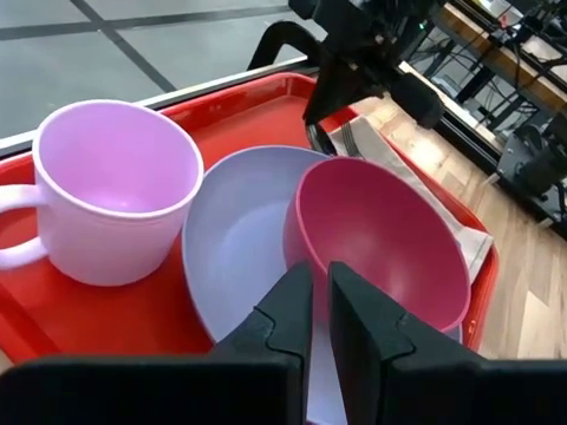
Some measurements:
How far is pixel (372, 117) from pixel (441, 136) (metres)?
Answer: The distance of pixel (372, 117) from pixel (441, 136) is about 0.149 m.
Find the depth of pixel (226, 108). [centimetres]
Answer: Looking through the camera, pixel (226, 108) is about 41.5 cm away.
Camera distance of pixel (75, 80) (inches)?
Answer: The estimated depth of pixel (75, 80) from the camera is 60.7 in.
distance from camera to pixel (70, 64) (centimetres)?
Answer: Pixel (70, 64) is at a depth of 158.9 cm.
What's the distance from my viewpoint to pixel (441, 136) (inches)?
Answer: Pixel (441, 136) is at a depth of 25.6 in.
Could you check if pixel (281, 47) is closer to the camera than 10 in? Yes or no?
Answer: no
